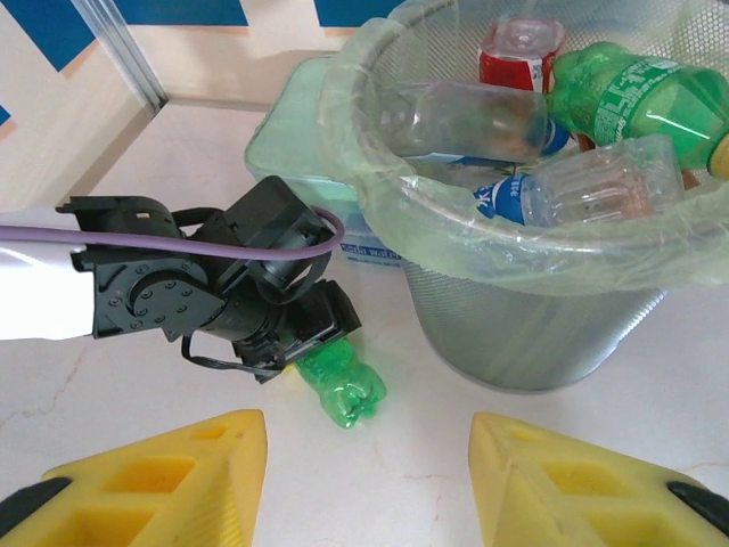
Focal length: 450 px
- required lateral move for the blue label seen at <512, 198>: Right
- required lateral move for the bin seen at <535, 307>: Right
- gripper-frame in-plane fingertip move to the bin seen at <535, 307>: Right 107 mm / down 74 mm
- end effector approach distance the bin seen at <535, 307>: 176 mm
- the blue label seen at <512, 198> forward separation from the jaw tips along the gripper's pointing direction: 182 mm
